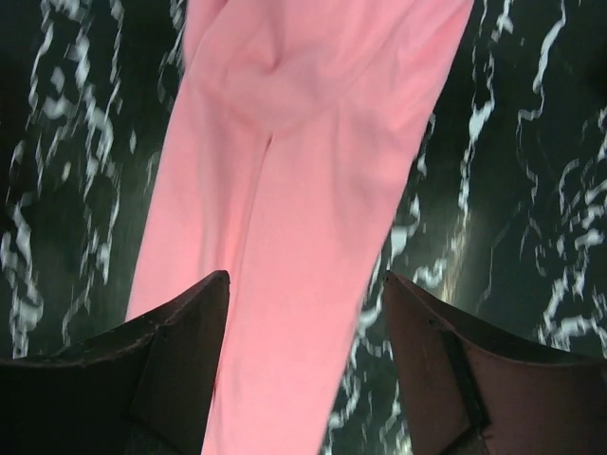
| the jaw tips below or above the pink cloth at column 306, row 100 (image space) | below |
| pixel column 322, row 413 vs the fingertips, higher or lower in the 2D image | lower |
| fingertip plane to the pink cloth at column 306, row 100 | 16.4 cm |
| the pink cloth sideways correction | 0.2 cm right |
